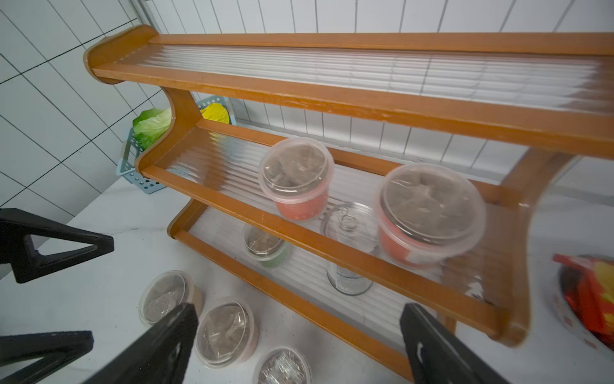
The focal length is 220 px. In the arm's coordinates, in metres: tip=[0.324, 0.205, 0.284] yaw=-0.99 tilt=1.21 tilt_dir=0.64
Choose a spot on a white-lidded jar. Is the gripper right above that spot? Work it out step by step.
White-lidded jar: pixel (297, 164)
Where the gripper would land: (327, 374)
Offset right in the picture ~ -0.010 m
Offset up in the picture ~ 0.143 m
Picture right, in the arm's axes = (cos(yaw), sin(yaw)) = (cos(-0.99), sin(-0.99)) = (0.549, -0.836)
Picture up, in the arm's axes = (-sin(yaw), cos(yaw)) = (0.836, 0.549)
Move = offset right * picture right + offset up * picture up = -0.010 * (0.549, -0.836) + 0.143 * (0.836, 0.549) = (0.114, 0.087) m
Target = tip + move = (0.324, 0.205) + (0.114, 0.087) = (0.438, 0.292) m
Length of the move = sqrt(0.114**2 + 0.087**2) = 0.143 m
Lined up (within 0.02 m)? 0.143 >= 0.02, so no
